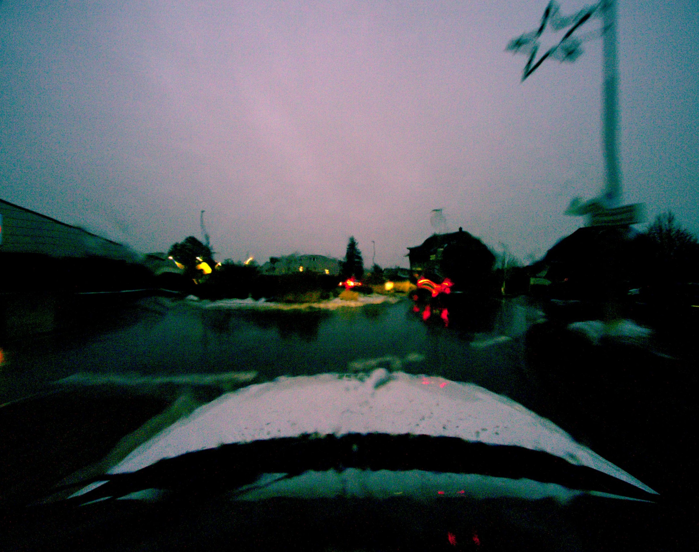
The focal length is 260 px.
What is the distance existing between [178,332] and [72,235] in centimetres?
2838

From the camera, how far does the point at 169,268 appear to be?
37082 millimetres

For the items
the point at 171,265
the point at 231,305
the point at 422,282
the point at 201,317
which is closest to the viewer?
the point at 231,305

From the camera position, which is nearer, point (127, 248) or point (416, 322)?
point (416, 322)

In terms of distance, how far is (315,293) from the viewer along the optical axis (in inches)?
501

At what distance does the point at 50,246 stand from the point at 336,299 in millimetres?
28106

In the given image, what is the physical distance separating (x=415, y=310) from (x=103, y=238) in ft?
113

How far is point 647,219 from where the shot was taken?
160 inches

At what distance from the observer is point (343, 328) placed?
7344 millimetres

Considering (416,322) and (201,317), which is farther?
(201,317)

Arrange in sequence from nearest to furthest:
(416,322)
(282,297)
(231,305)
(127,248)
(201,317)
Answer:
(416,322), (231,305), (282,297), (201,317), (127,248)

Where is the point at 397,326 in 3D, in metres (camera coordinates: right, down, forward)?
(1.26, 1.47, 7.54)

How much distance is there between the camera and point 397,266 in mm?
45792

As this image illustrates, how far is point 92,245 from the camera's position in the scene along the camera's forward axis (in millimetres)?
25534

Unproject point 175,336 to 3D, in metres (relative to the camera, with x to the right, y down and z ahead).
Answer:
(-4.32, 1.48, 6.31)

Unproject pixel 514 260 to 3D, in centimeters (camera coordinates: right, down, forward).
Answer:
(1953, -167, 3198)

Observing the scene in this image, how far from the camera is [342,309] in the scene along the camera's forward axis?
40.1 ft

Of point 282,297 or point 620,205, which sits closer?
point 620,205

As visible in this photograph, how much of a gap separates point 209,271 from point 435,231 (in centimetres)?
2150

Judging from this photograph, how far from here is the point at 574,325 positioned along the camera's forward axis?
479cm

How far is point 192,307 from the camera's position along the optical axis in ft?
37.8

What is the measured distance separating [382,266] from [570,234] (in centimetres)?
4694

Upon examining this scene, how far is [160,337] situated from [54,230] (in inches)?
1122
